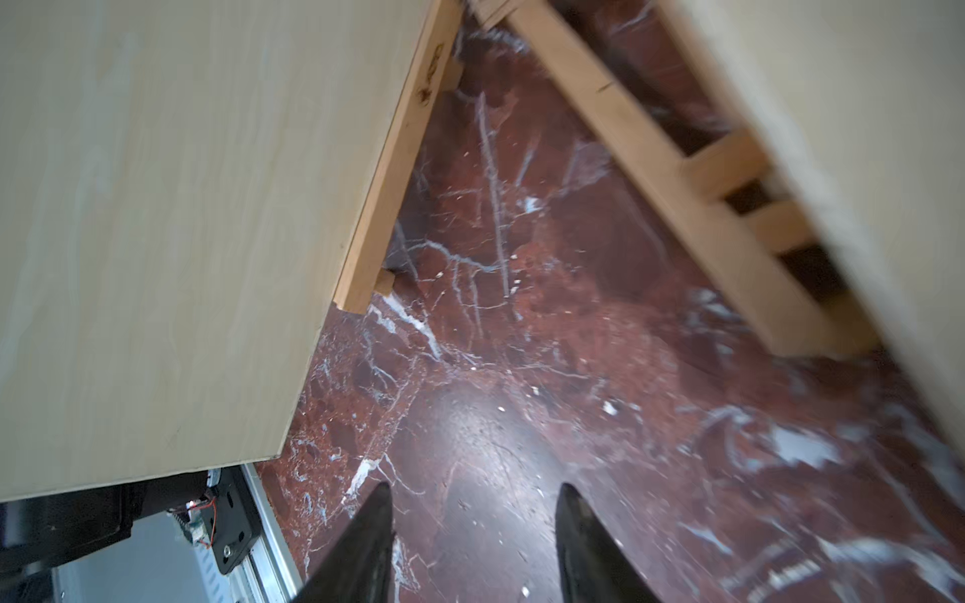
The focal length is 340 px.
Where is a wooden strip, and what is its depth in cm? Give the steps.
Pixel: (779, 224)
Edges: (768, 204), (791, 250)
Size in the image = √((791 − 768)² + (250 − 204)²) = 51 px
True size ≈ 1.9 cm
Distance = focal length × true size / size in the image = 340 × 1.9 / 51 = 12.7 cm
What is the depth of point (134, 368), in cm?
16.6
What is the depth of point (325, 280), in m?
0.217
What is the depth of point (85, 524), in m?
0.264
